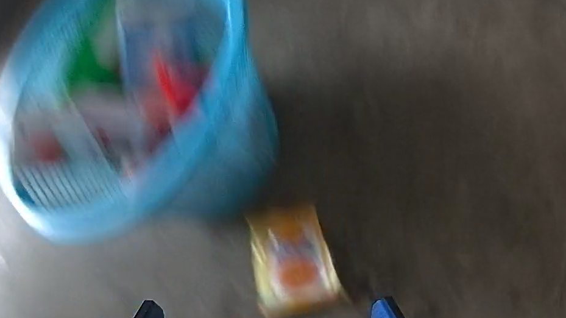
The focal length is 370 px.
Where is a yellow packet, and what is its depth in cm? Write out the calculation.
Position in the image: (293, 265)
Endpoints: (252, 272), (329, 249)
Apparent size = √((329 − 252)² + (272 − 249)²) = 80 px
Physical size ≈ 7.6 cm
Distance = focal length × physical size ÷ apparent size = 370 × 7.6 ÷ 80 = 35.1 cm
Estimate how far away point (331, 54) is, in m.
0.38
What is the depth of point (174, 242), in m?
0.41
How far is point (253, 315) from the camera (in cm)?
36.6
